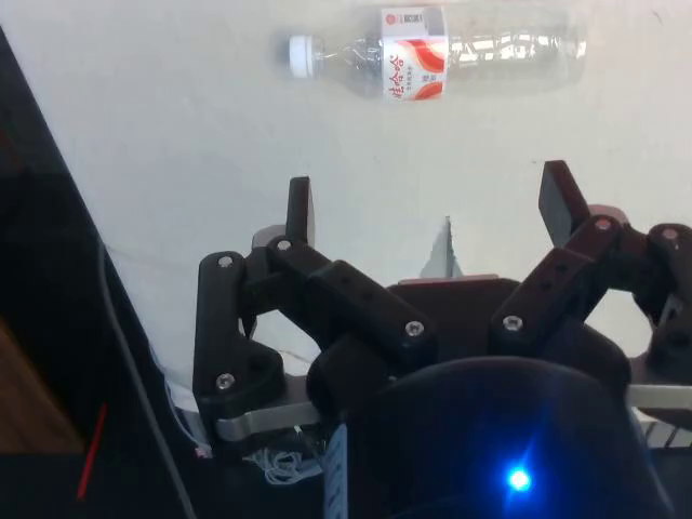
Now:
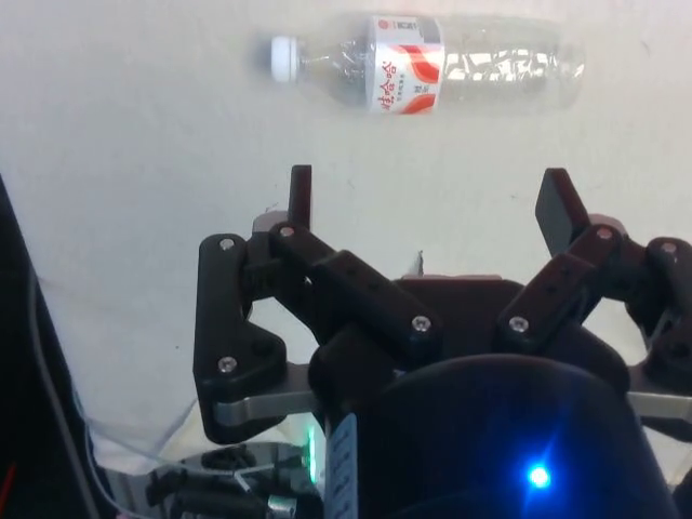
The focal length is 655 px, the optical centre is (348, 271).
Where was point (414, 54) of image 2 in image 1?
[420, 47]
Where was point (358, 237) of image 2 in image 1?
[382, 208]
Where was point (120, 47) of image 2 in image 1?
[159, 51]
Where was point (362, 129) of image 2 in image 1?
[382, 110]
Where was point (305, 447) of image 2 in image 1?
hidden
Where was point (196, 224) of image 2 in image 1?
[238, 201]
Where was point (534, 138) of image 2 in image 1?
[548, 109]
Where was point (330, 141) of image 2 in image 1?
[353, 122]
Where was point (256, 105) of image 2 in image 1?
[283, 94]
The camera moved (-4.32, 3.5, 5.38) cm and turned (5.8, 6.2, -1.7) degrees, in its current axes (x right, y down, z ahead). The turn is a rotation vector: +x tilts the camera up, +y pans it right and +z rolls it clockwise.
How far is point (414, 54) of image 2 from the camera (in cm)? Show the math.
In image 1: (420, 47)
Lens distortion: small
Without the rotation = (420, 47) rotated by (-5.8, -6.2, 1.7) degrees = (353, 121)
Disparity in y = 121 - 54 = 67 px
Pixels from centre = 121 - 271 = -150 px
Depth = (focal length * move down - pixels from centre * move ahead) / disparity = (655 * 3.5 - (-150) * 5.38) / 67 = (2292.5 - (-807)) / 67 = 3099.5 / 67 = 46.3 cm
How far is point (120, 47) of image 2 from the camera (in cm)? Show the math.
In image 1: (159, 51)
Lens distortion: small
Without the rotation = (159, 51) rotated by (-5.8, -6.2, 1.7) degrees = (92, 109)
Disparity in y = 109 - 47 = 62 px
Pixels from centre = 109 - 271 = -162 px
Depth = (focal length * move down - pixels from centre * move ahead) / disparity = (655 * 3.5 - (-162) * 5.38) / 62 = (2292.5 - (-871.56)) / 62 = 3164.06 / 62 = 51.0 cm
